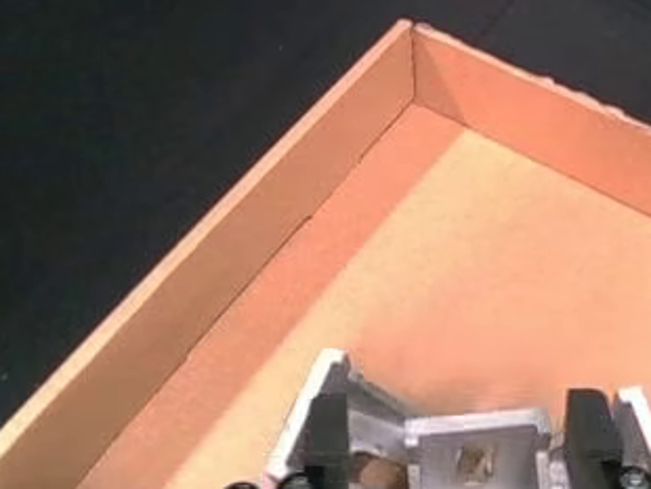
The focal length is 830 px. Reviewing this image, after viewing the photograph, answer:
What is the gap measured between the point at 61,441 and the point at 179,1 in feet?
0.67

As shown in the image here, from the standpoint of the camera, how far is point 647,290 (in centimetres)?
26.6

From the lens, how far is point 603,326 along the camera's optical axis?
0.26m

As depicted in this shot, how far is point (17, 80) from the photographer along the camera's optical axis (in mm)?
342

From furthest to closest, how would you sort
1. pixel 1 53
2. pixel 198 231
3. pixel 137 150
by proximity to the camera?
1. pixel 1 53
2. pixel 137 150
3. pixel 198 231

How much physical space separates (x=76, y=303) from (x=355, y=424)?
0.12 meters

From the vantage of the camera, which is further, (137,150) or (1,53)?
(1,53)

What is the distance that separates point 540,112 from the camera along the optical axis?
277mm

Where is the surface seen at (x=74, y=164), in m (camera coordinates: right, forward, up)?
(-0.093, 0.316, 0.030)

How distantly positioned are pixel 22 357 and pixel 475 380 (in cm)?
14.3

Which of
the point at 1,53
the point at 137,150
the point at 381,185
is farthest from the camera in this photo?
the point at 1,53

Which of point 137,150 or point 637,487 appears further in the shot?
point 137,150

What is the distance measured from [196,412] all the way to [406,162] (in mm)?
113

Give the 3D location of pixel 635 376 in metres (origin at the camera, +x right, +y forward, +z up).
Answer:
(0.095, 0.252, -0.040)

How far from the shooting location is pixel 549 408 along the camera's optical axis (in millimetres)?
249

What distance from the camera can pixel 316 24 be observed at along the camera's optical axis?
1.136 ft

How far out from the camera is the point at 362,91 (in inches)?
11.00

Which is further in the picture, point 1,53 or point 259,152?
point 1,53

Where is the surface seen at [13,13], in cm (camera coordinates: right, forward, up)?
(-13.6, 36.3, 10.1)

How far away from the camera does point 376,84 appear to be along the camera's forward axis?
0.935ft

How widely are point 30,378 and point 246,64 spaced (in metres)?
0.14

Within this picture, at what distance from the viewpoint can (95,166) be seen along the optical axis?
1.031 feet

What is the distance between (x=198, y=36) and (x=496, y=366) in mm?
188
